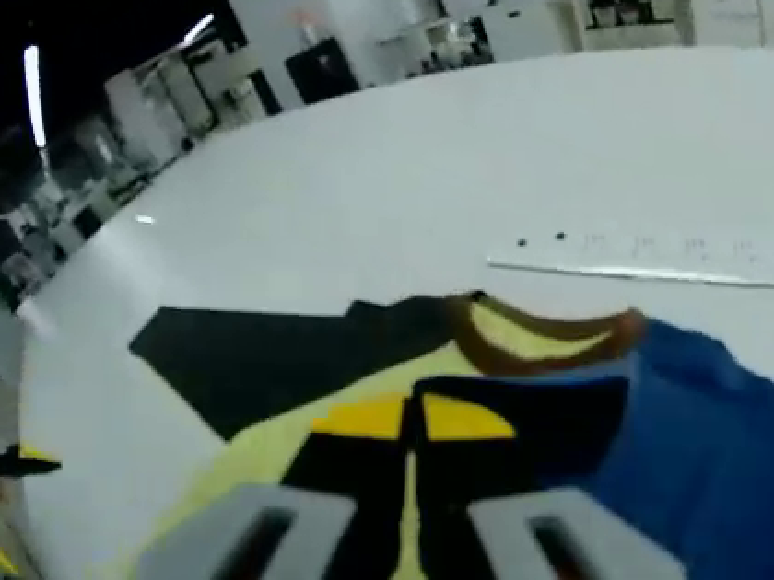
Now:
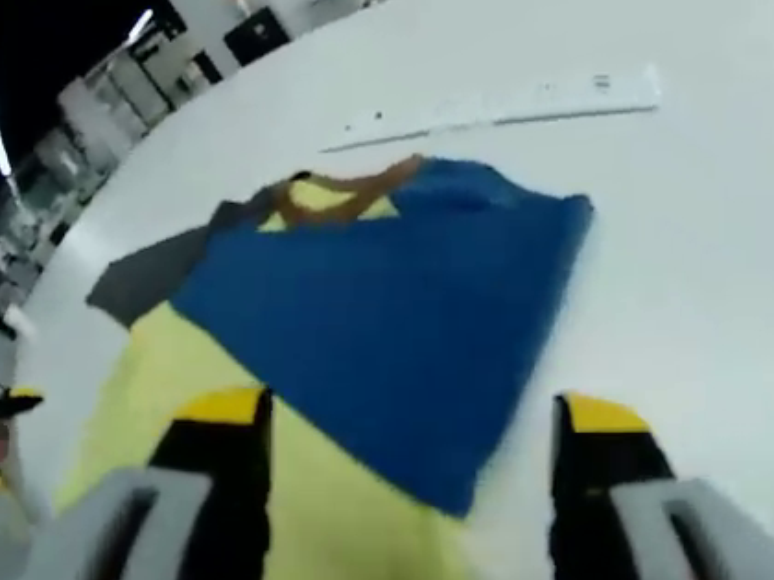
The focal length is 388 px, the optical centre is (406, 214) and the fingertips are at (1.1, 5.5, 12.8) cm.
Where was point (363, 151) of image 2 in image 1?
[547, 280]
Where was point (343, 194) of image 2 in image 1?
[553, 342]
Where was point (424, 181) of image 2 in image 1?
[658, 348]
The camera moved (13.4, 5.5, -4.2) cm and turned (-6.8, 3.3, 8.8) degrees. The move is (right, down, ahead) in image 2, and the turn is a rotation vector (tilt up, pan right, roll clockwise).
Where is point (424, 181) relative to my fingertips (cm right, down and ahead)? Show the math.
In image 1: (658, 348)
Lens distortion: too large to triangulate
Depth by eye: about 24.0 cm
Right of the camera = (x - centre x) * depth / focal length = (424 - 406) * 24.0 / 388 = 1.1 cm
Down from the camera = (y - centre y) * depth / focal length = (181 - 214) * 24.0 / 388 = -2.0 cm
From the fingertips = (right, down, depth) - fingertips = (1.1, -2.0, 24.0) - (1.1, 5.5, 12.8) = (0.0, -7.5, 11.2) cm
Would closing now pinch that exact spot? no
